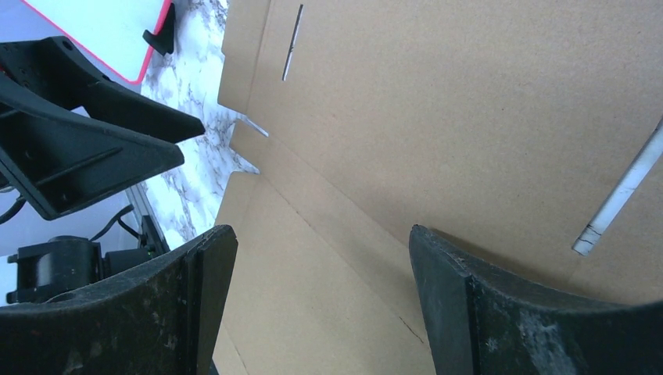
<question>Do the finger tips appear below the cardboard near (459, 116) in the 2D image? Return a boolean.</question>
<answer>True.</answer>
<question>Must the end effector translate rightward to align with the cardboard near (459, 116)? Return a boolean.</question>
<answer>true</answer>
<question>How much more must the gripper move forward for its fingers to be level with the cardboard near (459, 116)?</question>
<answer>About 0.03 meters, forward only.</answer>
